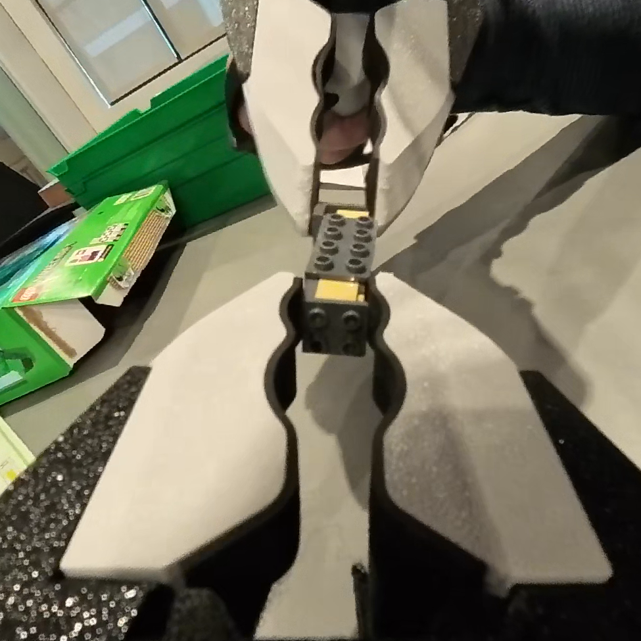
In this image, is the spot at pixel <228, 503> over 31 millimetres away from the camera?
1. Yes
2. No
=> 1.
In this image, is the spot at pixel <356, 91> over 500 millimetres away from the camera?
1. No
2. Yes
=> 1.
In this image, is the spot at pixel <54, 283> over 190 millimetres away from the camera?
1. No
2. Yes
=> 2.
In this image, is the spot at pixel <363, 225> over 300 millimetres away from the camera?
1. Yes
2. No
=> 2.
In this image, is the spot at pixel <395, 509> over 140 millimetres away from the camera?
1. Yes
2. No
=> 2.
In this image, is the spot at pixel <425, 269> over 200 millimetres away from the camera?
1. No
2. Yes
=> 2.
